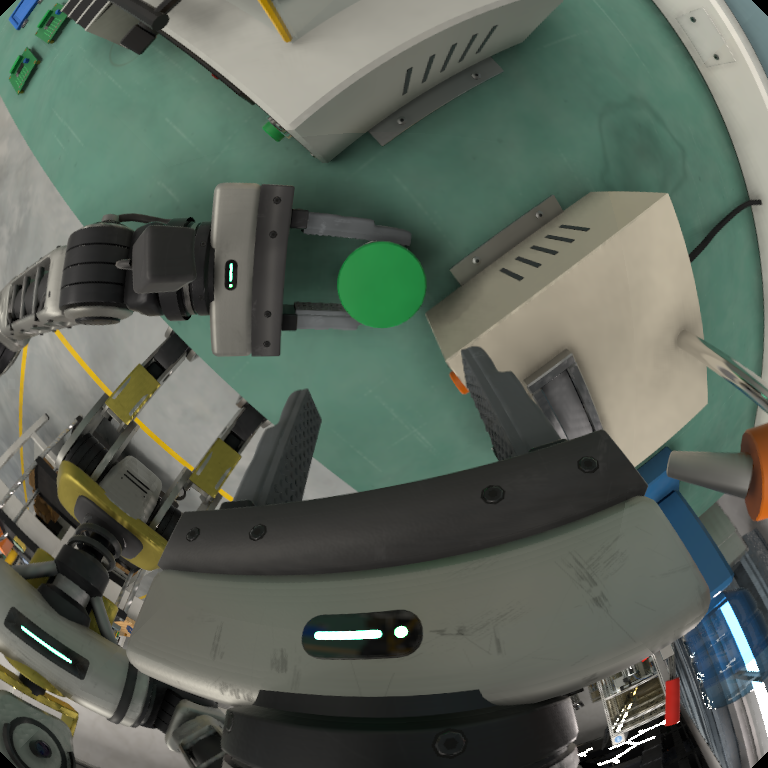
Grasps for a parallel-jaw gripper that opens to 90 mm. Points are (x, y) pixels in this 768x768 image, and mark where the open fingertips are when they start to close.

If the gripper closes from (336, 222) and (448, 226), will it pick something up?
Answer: No

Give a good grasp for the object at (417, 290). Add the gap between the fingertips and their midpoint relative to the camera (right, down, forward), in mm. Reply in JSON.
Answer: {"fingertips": [[329, 280], [436, 277]], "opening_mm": 77, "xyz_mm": [-1, -75, 218]}

